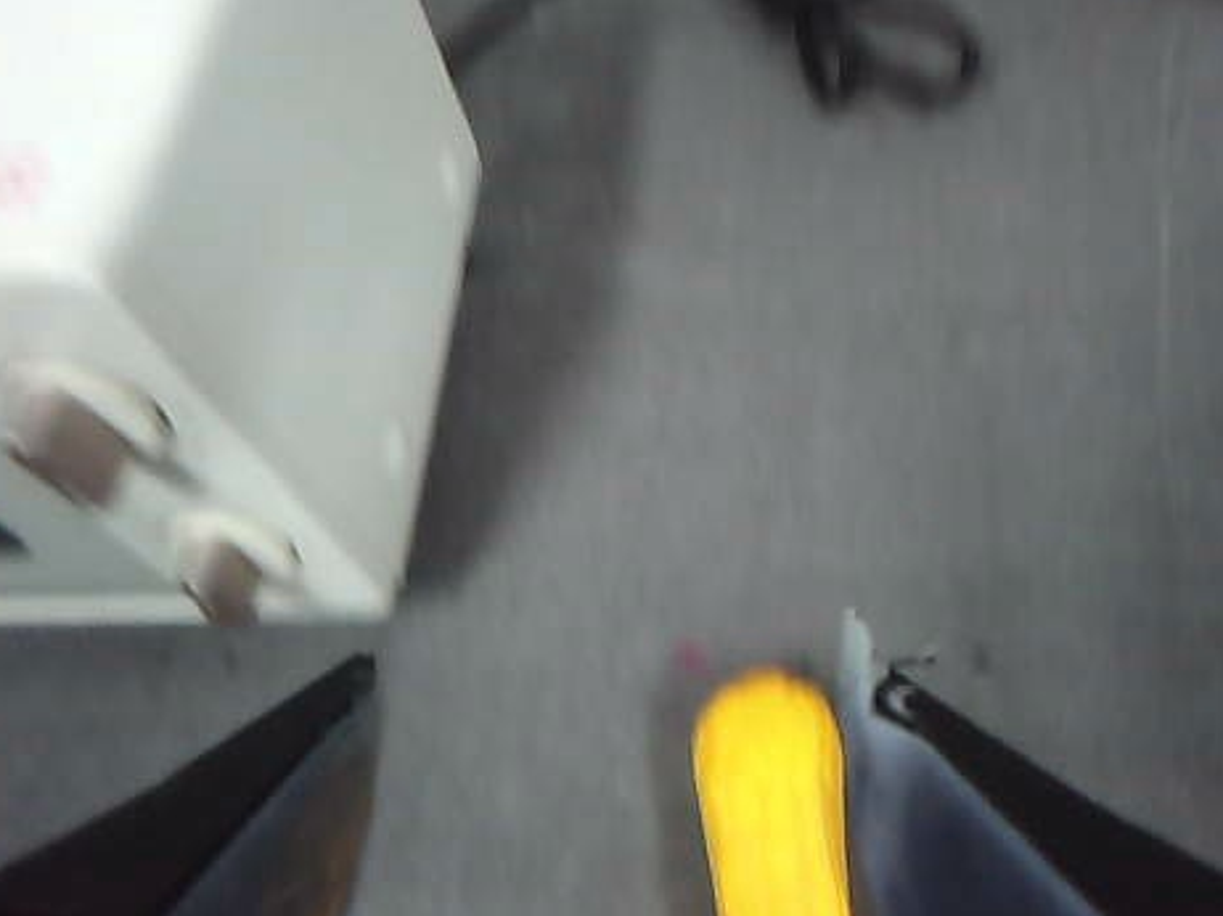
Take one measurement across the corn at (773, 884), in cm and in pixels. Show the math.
Physical size ≈ 3.6 cm
Endpoints: (712, 891), (849, 877)
Apparent size = √((849 − 712)² + (891 − 877)²) = 138 px
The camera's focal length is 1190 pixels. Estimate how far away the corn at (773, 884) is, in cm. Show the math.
Depth = focal length × physical size ÷ apparent size = 1190 × 3.6 ÷ 138 = 31.0 cm
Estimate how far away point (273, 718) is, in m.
0.109
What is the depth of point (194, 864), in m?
0.084
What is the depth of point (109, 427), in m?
0.278
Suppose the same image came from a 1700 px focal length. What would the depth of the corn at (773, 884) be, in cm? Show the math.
Depth = focal length × physical size ÷ apparent size = 1700 × 3.6 ÷ 138 = 44.3 cm
